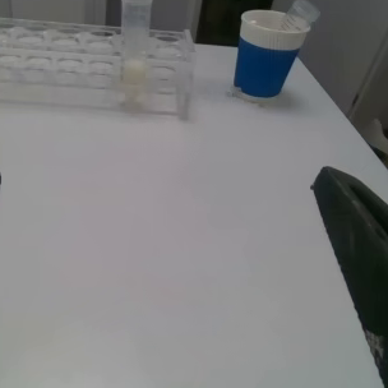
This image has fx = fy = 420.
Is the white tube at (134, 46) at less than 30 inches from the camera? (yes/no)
yes
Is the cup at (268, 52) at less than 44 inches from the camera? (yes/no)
yes
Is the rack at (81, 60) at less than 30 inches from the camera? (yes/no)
yes
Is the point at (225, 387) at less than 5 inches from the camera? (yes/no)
no
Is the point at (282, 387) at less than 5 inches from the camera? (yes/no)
no
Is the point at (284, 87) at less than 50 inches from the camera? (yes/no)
yes
